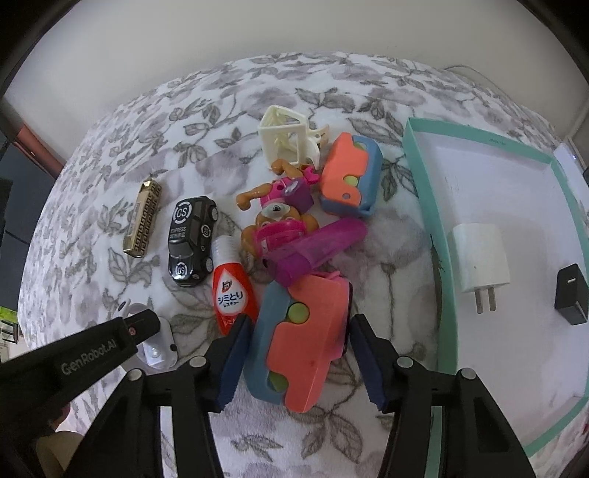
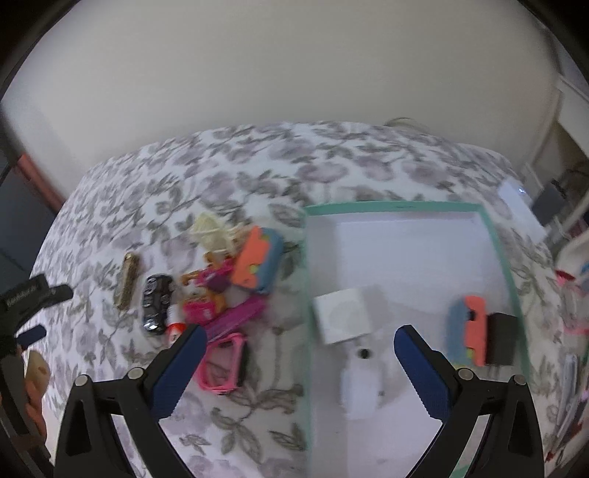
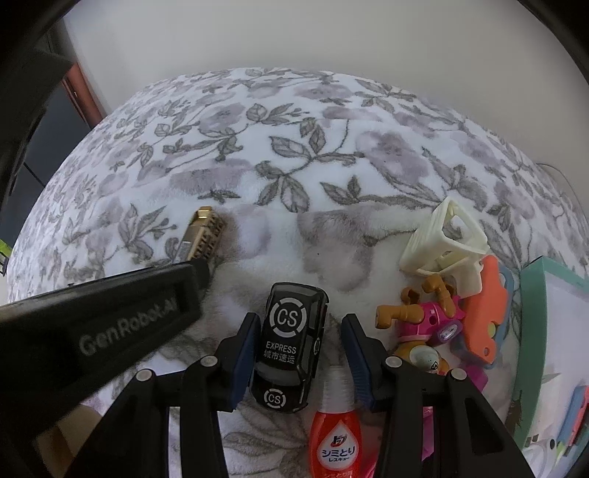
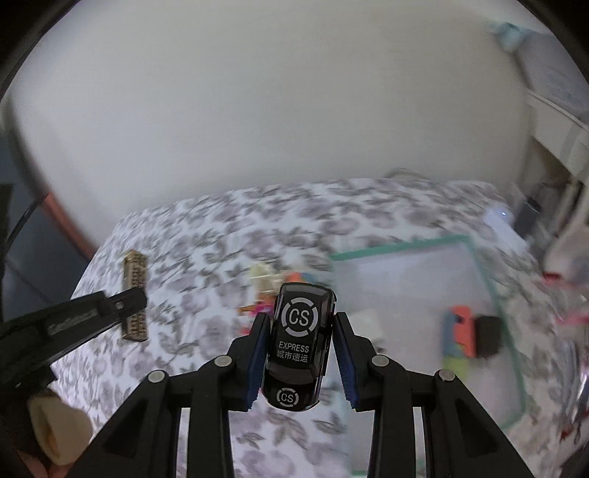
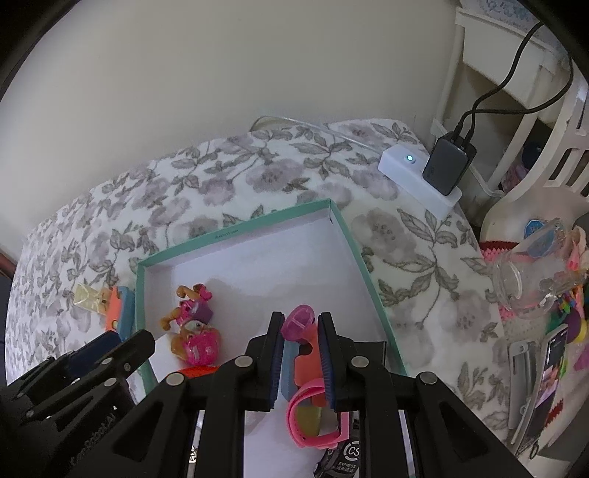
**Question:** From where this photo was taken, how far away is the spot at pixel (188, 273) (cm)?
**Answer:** 23.5 cm

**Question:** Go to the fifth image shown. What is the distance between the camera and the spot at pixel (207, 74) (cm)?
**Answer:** 26.1 cm

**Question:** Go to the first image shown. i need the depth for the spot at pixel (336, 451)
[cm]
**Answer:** 10.9 cm

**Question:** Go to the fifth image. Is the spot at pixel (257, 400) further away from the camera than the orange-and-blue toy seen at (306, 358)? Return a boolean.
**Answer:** False

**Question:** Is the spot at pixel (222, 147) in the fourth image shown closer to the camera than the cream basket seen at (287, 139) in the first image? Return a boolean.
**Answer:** False

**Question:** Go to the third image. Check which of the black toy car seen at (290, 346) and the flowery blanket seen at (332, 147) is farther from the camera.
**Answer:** The flowery blanket

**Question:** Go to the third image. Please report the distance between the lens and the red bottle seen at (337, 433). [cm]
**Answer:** 8.5 cm

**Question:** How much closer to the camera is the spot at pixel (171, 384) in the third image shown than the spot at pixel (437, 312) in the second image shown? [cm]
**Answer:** 13.1 cm

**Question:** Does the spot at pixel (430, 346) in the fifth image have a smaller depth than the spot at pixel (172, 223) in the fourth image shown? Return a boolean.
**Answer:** True

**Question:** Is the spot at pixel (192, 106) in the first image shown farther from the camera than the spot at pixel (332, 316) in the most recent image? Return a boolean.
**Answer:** True

